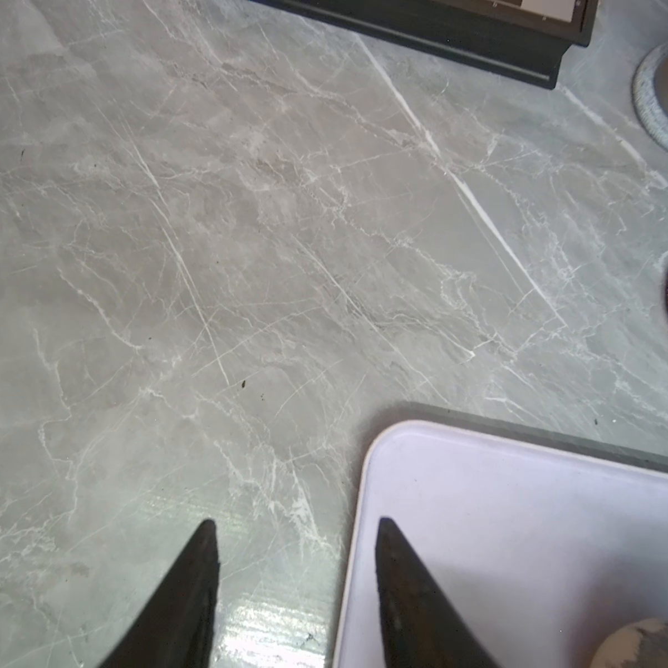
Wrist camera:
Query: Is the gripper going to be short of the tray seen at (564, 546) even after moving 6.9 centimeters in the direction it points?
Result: Yes.
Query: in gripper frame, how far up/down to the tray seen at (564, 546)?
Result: Down 13.0 centimeters.
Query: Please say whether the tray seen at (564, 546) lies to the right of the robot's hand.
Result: Yes.
